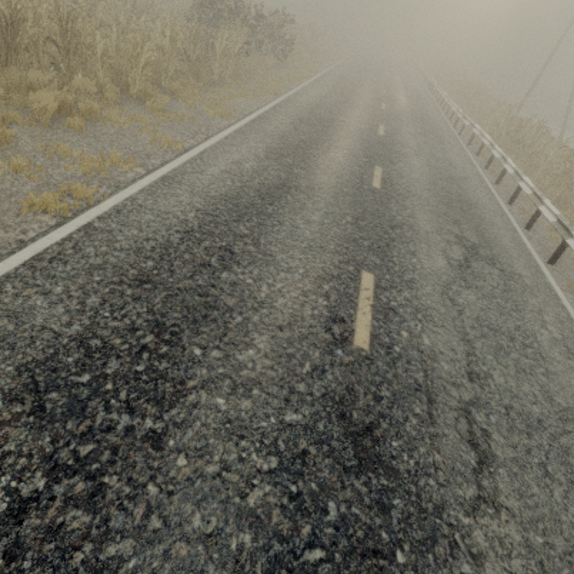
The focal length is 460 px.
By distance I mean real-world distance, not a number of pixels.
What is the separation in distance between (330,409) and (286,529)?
3.96 ft

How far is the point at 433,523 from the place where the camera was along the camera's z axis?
11.6ft

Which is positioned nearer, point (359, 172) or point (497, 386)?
point (497, 386)

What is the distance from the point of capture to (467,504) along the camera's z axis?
378 centimetres

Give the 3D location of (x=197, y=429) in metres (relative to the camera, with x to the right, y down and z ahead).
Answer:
(-0.68, 1.07, 3.48)

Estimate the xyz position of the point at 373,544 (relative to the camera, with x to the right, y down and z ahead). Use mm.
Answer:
(572, 1728, 3212)

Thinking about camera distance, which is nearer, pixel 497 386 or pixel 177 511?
pixel 177 511

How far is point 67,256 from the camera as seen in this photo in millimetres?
4767

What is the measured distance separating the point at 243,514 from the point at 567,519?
9.31 ft

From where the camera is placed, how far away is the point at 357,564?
3060 millimetres

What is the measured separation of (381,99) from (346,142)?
1160 cm

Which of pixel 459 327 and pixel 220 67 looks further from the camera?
pixel 220 67

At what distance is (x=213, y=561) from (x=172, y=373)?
4.92ft

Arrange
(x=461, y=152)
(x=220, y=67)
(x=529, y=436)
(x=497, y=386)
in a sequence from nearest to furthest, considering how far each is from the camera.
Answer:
(x=529, y=436), (x=497, y=386), (x=220, y=67), (x=461, y=152)

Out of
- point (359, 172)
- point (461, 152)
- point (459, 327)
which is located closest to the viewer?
point (459, 327)

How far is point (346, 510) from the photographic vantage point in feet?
11.0

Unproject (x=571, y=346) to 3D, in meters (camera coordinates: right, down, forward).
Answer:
(4.09, 0.83, 6.91)

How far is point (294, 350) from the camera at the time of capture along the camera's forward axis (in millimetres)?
4600

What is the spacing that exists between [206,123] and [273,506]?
9745 mm

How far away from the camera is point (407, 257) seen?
24.3 feet

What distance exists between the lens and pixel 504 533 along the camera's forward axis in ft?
12.1

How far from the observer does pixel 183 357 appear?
13.2ft

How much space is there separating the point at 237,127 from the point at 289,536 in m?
9.69
